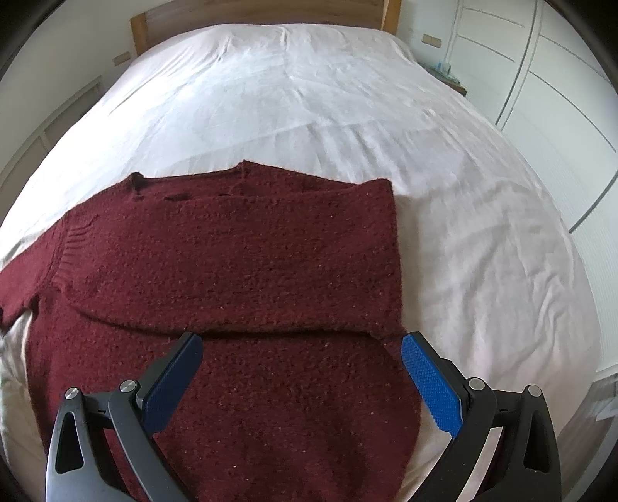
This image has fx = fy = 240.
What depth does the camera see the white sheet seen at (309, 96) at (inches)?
16.5 in.

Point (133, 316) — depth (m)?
0.179 m.

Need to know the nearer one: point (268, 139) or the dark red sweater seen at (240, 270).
The dark red sweater seen at (240, 270).

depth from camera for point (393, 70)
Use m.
0.600 m.

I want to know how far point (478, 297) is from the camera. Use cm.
21.2 cm.

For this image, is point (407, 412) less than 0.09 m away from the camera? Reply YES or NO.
NO.

